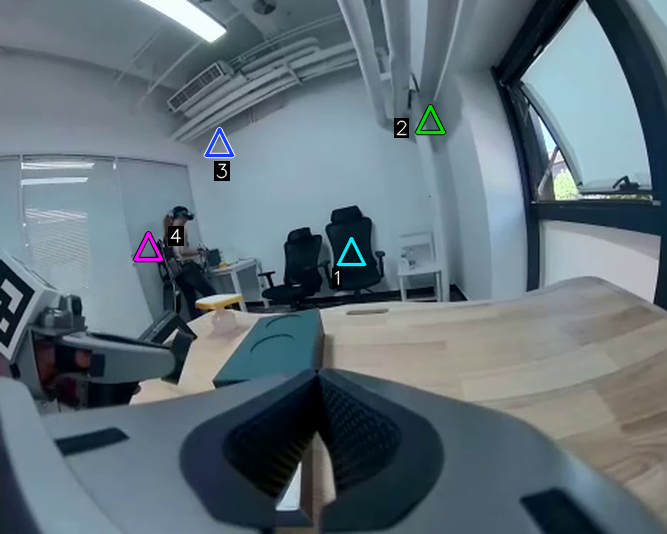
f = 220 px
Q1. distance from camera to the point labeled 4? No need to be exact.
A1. Approximately 2.2 m

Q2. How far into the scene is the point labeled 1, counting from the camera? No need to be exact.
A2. Approximately 2.4 m

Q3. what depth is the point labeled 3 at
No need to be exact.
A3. Approximately 2.7 m

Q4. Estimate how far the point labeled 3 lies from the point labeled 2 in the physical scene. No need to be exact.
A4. Approximately 2.9 m

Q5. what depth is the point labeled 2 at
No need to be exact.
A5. Approximately 1.9 m

